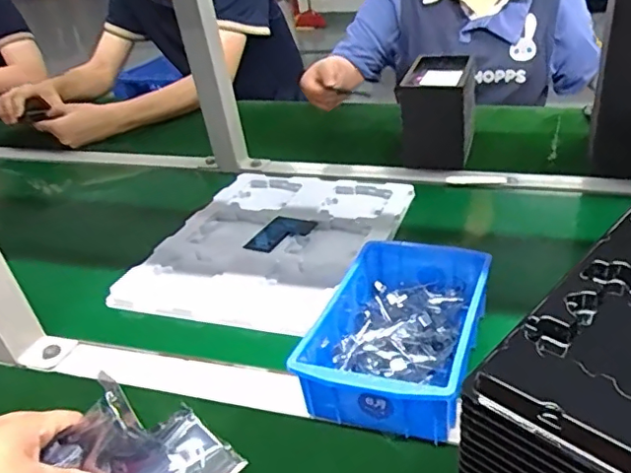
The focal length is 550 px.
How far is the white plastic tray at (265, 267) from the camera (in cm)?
70.2
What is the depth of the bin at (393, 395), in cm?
49.9
